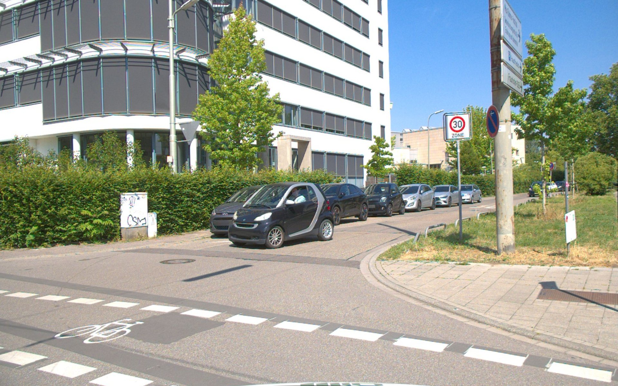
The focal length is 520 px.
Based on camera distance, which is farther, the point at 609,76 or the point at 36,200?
the point at 609,76

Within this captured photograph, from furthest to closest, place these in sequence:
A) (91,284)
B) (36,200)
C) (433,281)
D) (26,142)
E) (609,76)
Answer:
(609,76), (26,142), (36,200), (91,284), (433,281)

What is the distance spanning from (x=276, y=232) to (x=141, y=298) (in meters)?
6.05

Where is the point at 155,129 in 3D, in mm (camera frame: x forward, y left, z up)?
(23932, 7285, 2668)

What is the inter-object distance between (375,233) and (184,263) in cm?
622

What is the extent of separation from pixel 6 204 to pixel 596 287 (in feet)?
45.7

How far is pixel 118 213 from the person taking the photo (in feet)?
50.9

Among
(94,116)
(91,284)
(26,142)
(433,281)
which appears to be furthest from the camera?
(94,116)

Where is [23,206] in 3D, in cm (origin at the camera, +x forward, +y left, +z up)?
(1404, 783, -43)

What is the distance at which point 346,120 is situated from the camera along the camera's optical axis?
45.2 m

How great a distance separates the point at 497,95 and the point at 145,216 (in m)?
10.8

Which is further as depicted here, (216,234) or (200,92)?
(200,92)

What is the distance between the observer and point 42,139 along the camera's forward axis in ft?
85.3

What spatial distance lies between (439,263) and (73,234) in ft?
34.7

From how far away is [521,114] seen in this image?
17811 millimetres

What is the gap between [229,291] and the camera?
278 inches

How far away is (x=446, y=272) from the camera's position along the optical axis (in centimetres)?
806

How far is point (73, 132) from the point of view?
78.4 ft

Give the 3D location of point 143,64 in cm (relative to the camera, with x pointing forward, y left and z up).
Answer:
(2295, 756, 529)

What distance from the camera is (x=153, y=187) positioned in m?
16.3

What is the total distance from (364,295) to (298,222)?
6.65 meters

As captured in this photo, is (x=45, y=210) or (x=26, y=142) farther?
(x=26, y=142)

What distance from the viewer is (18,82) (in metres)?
25.6
